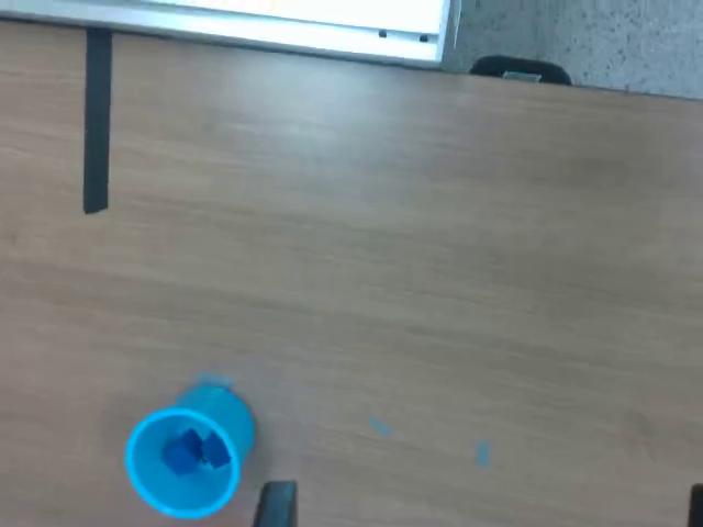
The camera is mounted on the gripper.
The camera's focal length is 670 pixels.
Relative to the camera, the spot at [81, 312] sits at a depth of twenty-five inches.
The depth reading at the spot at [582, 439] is twenty-three inches.
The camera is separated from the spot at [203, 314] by twenty-four inches.
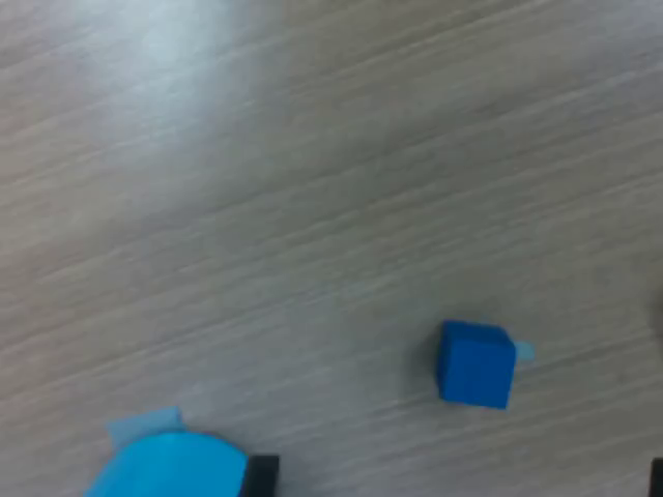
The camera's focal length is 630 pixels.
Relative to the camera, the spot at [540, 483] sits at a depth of eleven inches.
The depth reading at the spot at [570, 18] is ten inches.
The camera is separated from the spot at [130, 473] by nine inches.
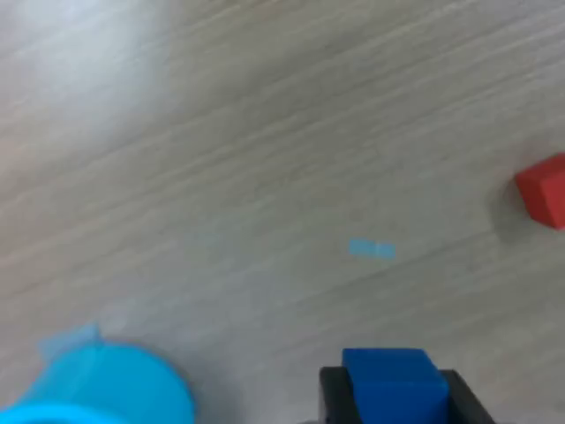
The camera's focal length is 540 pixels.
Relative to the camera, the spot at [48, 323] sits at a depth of eleven inches.
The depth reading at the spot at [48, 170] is ten inches.
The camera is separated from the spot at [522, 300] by eleven inches.
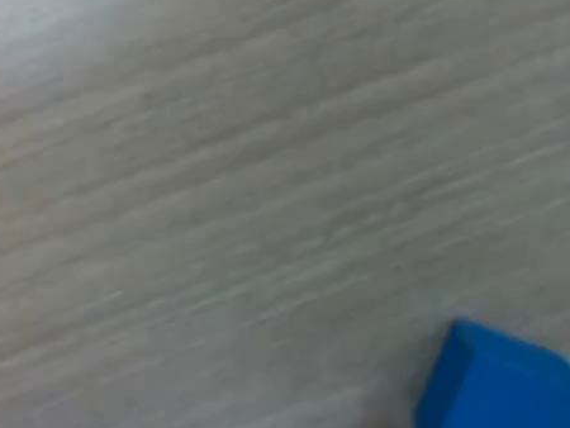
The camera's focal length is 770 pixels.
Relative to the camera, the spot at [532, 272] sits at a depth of six inches.
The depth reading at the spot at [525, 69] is six inches.
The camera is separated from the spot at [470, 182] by six inches.
